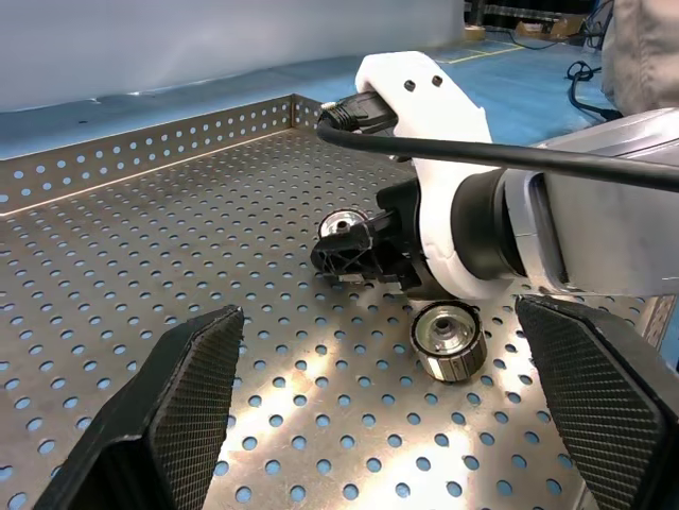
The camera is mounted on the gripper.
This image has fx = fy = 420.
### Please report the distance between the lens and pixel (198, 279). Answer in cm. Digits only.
27.3

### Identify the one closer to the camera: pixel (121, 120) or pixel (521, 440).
pixel (521, 440)

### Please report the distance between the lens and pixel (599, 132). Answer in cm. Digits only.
12.8

